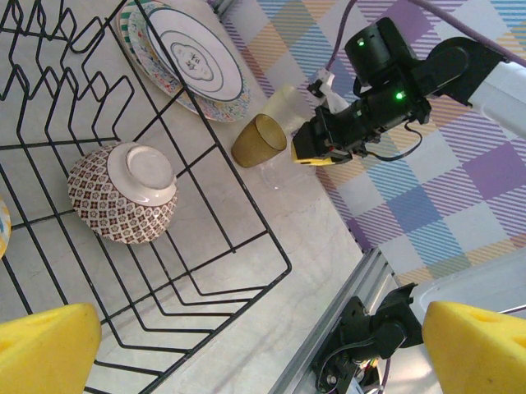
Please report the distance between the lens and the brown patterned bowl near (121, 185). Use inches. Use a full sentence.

The estimated depth of the brown patterned bowl near (121, 185) from the camera is 11.9 inches.

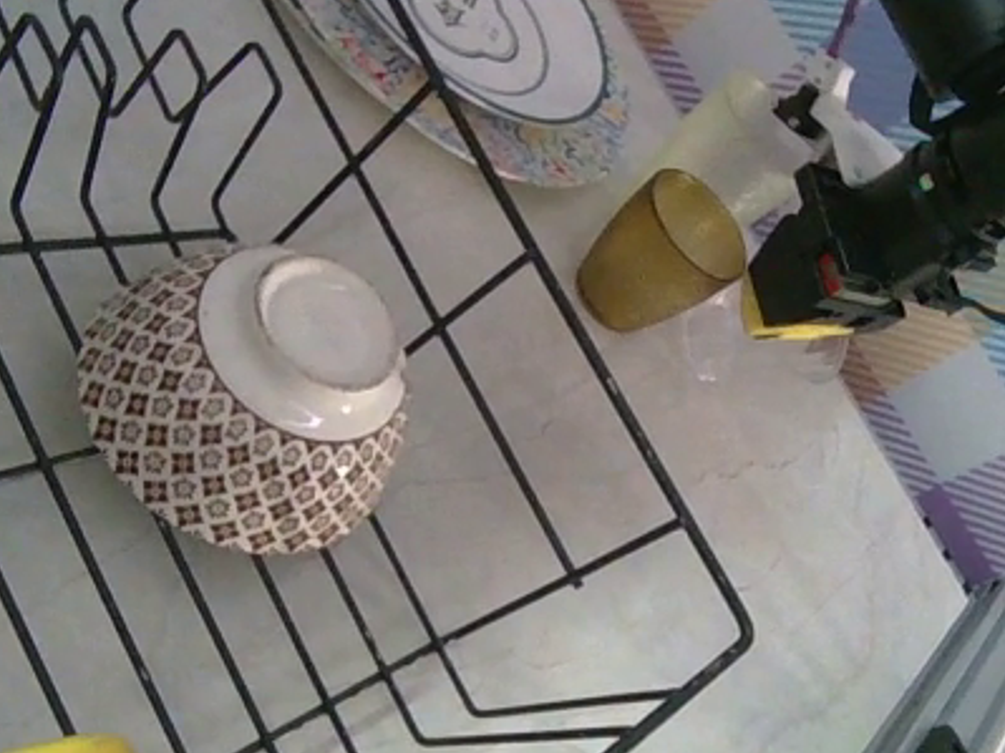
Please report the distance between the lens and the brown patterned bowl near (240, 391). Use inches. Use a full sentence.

The estimated depth of the brown patterned bowl near (240, 391) from the camera is 12.1 inches.

